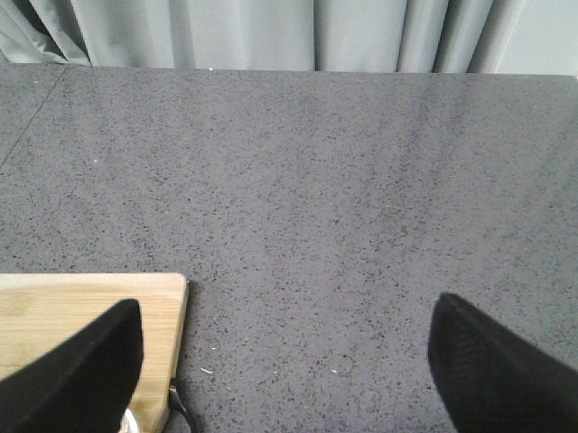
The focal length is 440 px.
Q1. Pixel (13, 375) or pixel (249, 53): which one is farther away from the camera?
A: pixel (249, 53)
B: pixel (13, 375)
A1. A

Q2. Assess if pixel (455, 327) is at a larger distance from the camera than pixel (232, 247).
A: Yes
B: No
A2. B

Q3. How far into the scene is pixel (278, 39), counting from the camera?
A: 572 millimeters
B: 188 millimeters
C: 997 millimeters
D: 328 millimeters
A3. A

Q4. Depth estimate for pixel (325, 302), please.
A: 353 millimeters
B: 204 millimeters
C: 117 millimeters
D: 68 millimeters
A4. A

